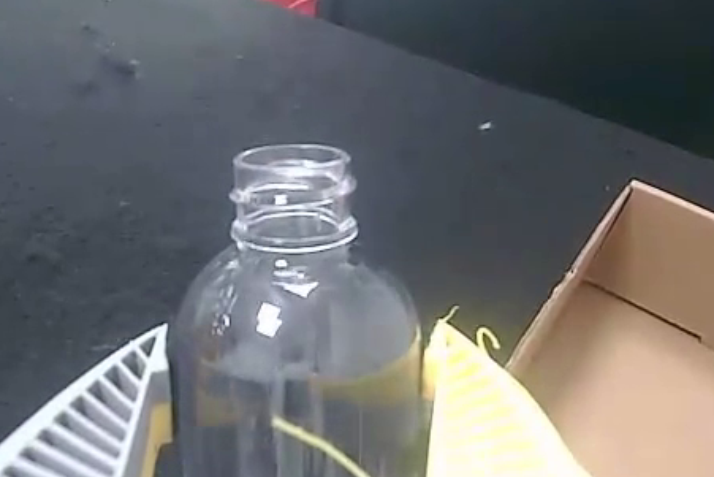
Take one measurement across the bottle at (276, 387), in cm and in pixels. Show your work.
True size ≈ 4.0 cm
Opposite edges: (174, 390), (418, 385)
Size in the image = sqrt((418 - 174)^2 + (390 - 385)^2) = 244 px
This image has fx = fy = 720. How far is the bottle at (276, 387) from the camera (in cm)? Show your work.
Depth = focal length * true size / size in the image = 720 * 4.0 / 244 = 11.8 cm
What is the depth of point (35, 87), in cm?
38.8
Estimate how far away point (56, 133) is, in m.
0.358
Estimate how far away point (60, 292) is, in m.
0.276
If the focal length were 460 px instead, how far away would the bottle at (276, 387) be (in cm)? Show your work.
Depth = focal length * true size / size in the image = 460 * 4.0 / 244 = 7.5 cm
